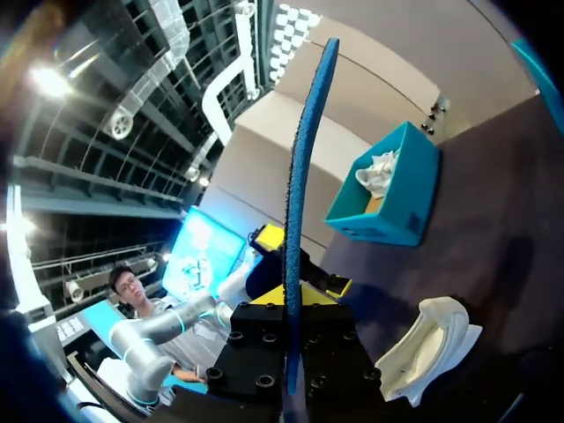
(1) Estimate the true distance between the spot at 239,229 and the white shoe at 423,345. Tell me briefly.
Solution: They're about 1.93 meters apart.
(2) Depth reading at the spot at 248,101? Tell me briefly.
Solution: Somewhere near 4.88 meters.
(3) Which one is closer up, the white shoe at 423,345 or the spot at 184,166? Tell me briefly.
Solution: The white shoe at 423,345 is the nearer one.
